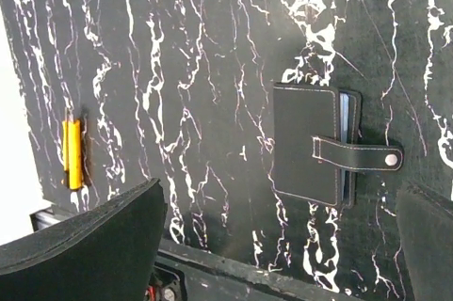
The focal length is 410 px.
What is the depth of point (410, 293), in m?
0.349
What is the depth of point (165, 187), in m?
0.518
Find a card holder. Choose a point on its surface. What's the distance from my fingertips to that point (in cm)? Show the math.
Where the fingertips would meet: at (279, 186), depth ≈ 14.9 cm
Card holder: at (320, 155), depth ≈ 34.7 cm
Forward = object depth - fingertip depth = 34.7 - 14.9 = 19.8 cm
Right of the fingertips ≈ 3.3 cm
Down from the fingertips ≈ -0.1 cm
Distance = √(forward² + right² + down²) = √(19.8² + 3.3² + (-0.1)²) = 20.1 cm
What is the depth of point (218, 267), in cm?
50.4
